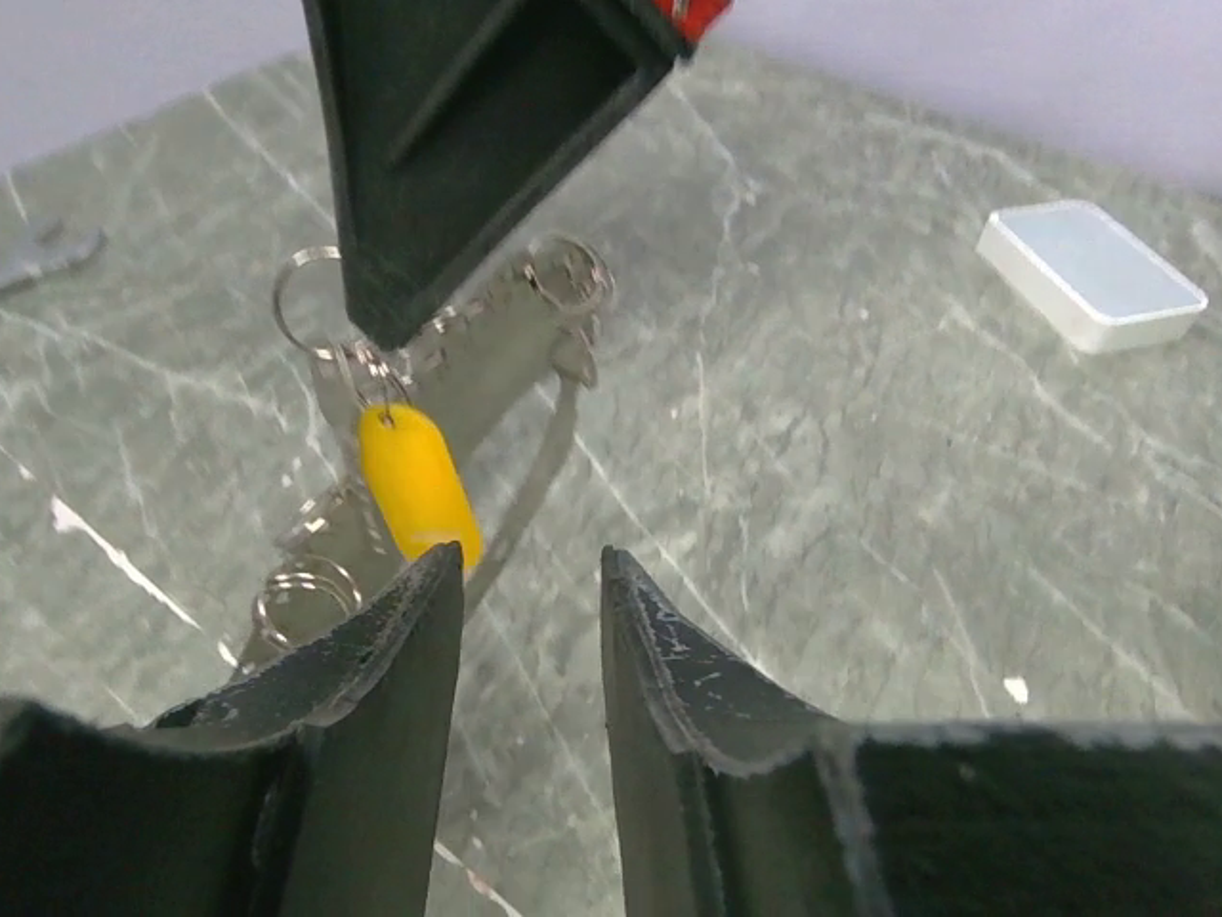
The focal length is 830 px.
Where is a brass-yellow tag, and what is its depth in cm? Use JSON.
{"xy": [407, 463], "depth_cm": 18.0}
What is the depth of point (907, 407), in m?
0.399
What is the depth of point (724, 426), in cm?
38.8
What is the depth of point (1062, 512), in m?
0.358
